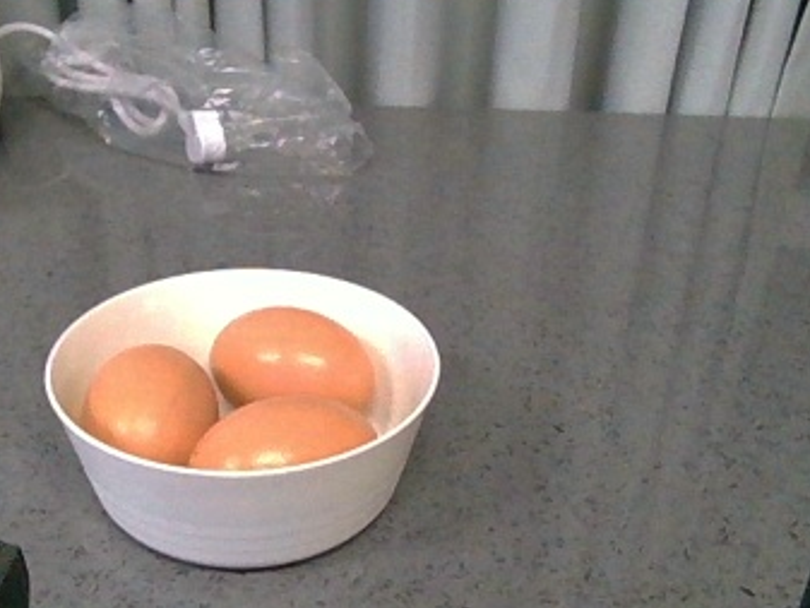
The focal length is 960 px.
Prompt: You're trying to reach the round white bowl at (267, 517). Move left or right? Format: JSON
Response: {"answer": "left"}

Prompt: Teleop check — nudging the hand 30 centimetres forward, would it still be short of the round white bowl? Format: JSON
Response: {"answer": false}

